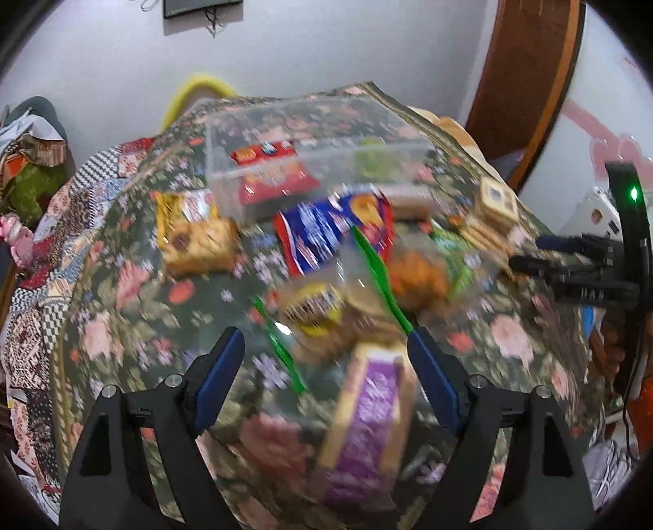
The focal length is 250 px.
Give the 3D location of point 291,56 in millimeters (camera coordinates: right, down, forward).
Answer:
(-201, -1150, 1027)

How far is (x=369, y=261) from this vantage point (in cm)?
15.9

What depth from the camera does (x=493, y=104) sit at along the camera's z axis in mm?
1409

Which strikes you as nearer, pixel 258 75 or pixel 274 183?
pixel 274 183

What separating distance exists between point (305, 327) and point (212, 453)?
116mm

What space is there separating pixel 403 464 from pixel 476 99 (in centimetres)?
243.0

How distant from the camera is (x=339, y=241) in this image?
171mm

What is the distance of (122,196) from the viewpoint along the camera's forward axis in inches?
11.15

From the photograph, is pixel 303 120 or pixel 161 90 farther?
pixel 161 90

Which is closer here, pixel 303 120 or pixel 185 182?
pixel 185 182

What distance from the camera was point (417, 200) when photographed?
23.4 centimetres

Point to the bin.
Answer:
[309,135]

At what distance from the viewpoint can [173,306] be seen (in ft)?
0.638

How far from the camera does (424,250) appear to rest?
0.552 feet

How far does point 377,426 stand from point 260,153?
0.300 m

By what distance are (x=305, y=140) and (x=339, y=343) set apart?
326 mm

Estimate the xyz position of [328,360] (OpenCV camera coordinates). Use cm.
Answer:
(0.1, 6.6, 16.3)

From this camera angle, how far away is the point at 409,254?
0.570ft
